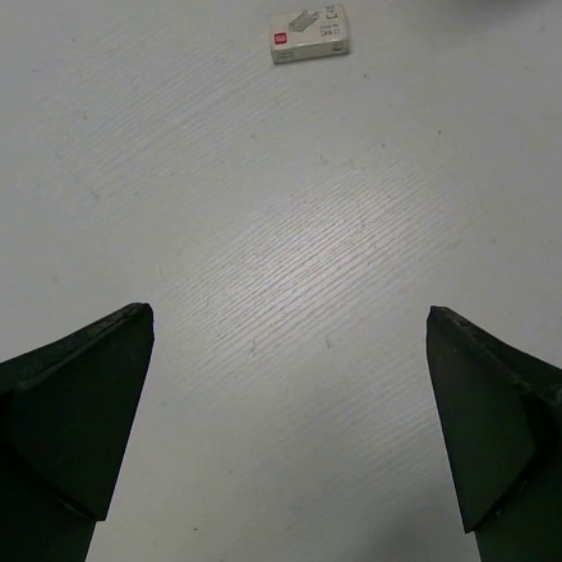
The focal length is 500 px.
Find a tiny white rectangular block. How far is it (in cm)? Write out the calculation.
Pixel: (312, 32)
Edge pixels: (271, 39), (347, 28)
Apparent size = sqrt((347 - 271)**2 + (39 - 28)**2) = 77 px
Real size ~ 5.3 cm
Depth = focal length * real size / apparent size = 500 * 5.3 / 77 = 34.4 cm
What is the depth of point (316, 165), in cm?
34.2
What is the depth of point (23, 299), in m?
0.339
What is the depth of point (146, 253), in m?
0.339
